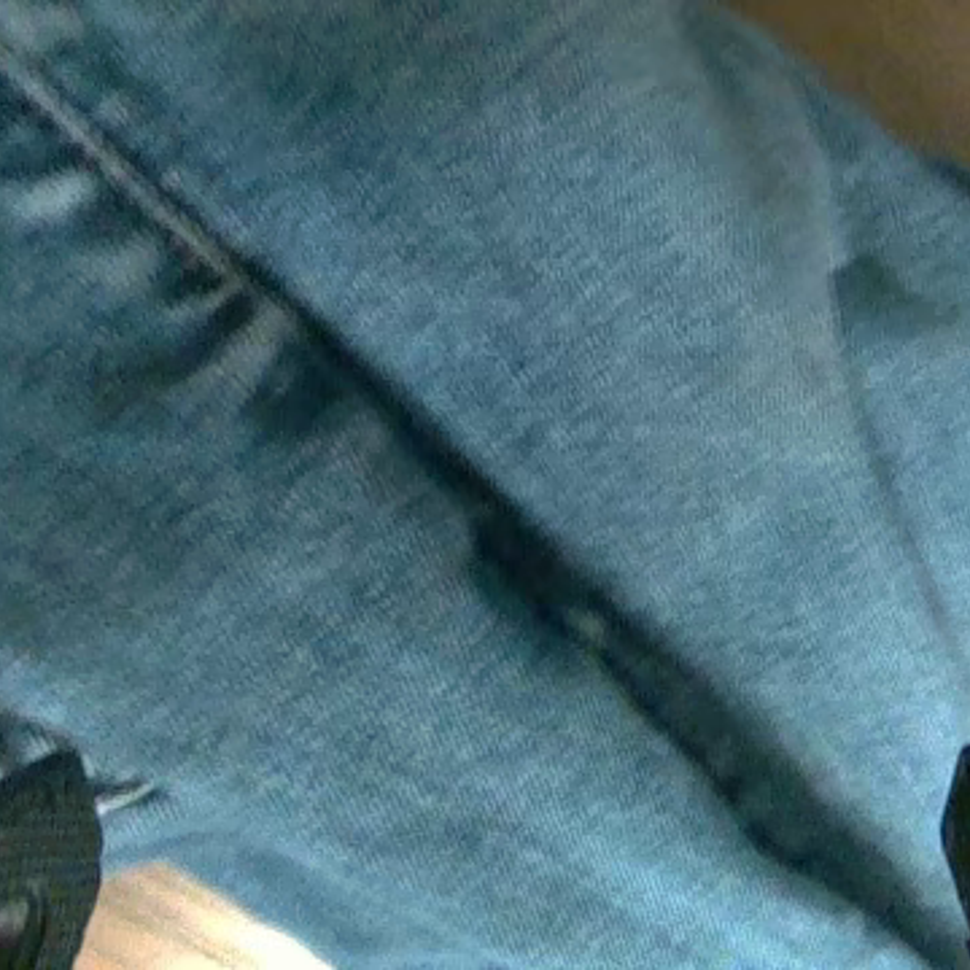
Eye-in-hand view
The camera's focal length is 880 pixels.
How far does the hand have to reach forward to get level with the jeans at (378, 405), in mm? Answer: 81 mm
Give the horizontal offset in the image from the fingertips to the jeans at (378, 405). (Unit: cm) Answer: left by 2.7 cm
